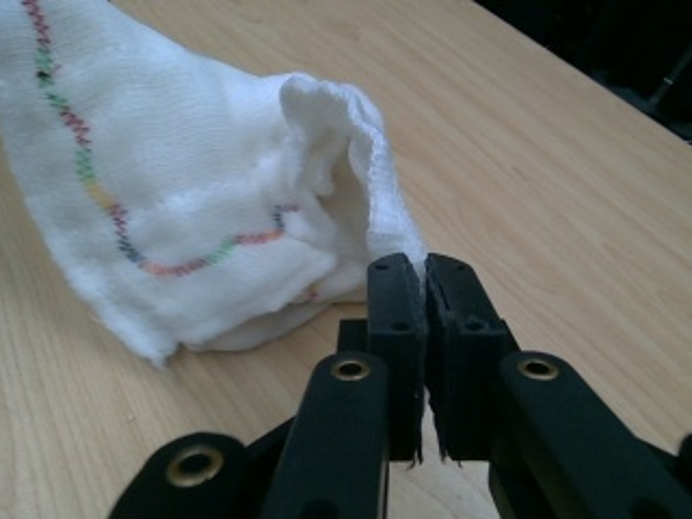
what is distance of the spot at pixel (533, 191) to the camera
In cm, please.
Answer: Around 29.3 centimeters
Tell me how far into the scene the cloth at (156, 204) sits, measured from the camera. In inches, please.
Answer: Around 6.3 inches
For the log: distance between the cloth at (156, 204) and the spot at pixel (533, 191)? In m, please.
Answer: Around 0.227 meters
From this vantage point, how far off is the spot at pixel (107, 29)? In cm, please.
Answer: Around 14.4 centimeters
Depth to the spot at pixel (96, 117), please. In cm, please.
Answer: Around 15.2 centimeters
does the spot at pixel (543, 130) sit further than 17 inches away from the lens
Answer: No
